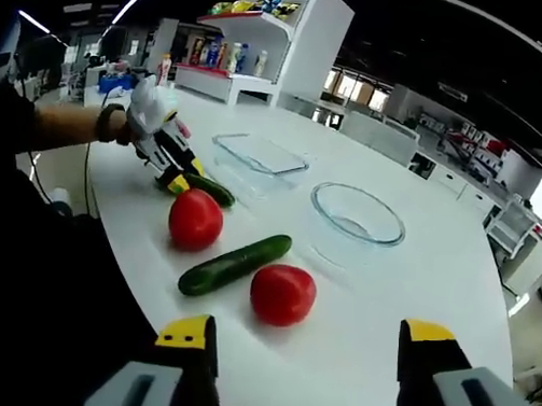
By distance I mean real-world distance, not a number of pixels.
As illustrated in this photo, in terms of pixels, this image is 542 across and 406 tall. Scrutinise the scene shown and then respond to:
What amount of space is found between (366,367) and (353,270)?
15.5 centimetres

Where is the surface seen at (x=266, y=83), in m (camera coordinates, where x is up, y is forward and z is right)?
(0.694, 1.195, -0.049)

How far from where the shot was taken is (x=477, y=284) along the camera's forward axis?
1.078 ft

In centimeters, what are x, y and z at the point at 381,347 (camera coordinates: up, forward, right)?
(-17.3, 20.5, 12.4)

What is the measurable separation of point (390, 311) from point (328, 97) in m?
7.002

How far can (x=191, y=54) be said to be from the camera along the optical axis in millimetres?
1275

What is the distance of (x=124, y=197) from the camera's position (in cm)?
32.7

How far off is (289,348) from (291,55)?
1.429 meters

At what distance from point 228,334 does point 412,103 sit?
7200mm

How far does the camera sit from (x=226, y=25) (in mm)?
1162

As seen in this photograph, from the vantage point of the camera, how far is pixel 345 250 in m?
0.350

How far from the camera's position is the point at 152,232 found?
0.287 metres

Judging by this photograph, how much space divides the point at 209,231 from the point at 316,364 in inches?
7.48

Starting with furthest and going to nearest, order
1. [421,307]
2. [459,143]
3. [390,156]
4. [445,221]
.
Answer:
[459,143] > [390,156] > [445,221] > [421,307]

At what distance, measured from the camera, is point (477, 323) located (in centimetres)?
23.4

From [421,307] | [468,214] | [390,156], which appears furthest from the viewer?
[390,156]

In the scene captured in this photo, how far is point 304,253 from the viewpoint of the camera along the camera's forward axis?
1.065 ft

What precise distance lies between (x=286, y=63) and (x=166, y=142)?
114.2 centimetres

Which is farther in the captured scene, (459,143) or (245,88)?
(459,143)

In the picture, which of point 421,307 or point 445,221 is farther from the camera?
point 445,221

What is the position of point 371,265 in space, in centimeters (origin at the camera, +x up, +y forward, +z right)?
(-10.2, 33.1, 16.0)

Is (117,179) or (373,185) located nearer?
(117,179)

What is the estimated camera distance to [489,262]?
0.422m
